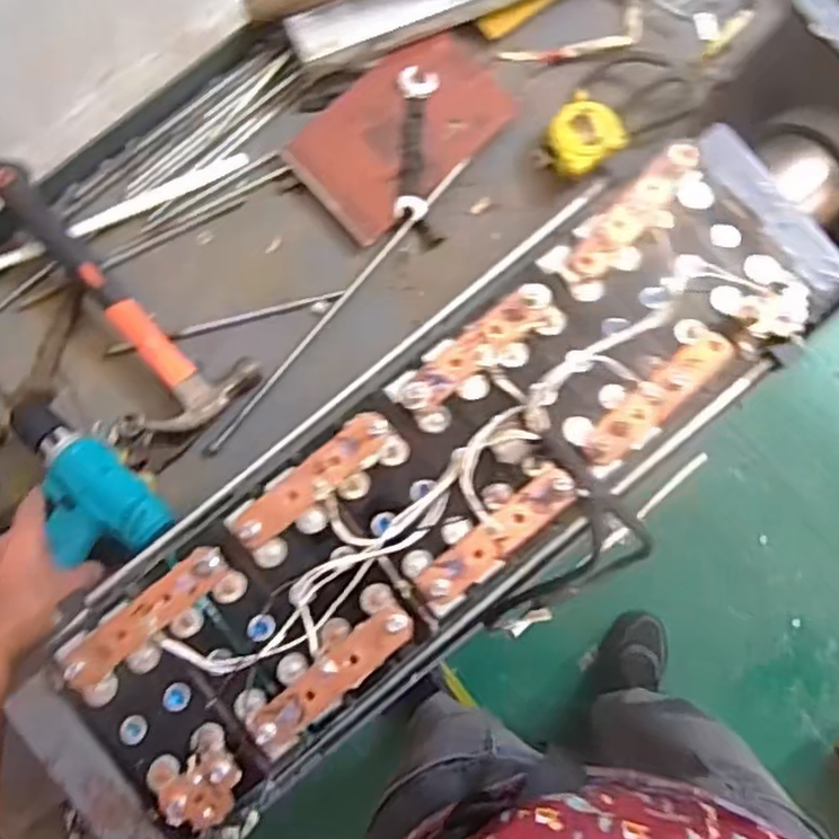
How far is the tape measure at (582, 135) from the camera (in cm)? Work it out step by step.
Opposite edges: (551, 162), (617, 113)
True size ≈ 8.3 cm
Size in the image = sqrt((617 - 551)^2 + (162 - 113)^2) = 82 px
Focal length ≈ 770 px
Depth = focal length * true size / size in the image = 770 * 8.3 / 82 = 77.9 cm
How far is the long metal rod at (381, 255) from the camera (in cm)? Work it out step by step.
Opposite edges: (460, 161), (203, 448)
True size ≈ 38.6 cm
Size in the image = sqrt((460 - 203)^2 + (448 - 161)^2) = 385 px
Depth = focal length * true size / size in the image = 770 * 38.6 / 385 = 77.2 cm
